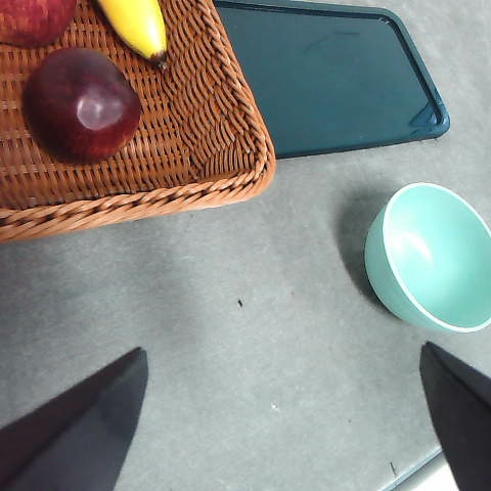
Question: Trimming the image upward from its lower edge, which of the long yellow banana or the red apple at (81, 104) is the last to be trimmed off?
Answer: The long yellow banana.

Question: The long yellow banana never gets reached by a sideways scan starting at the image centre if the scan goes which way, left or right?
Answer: Right.

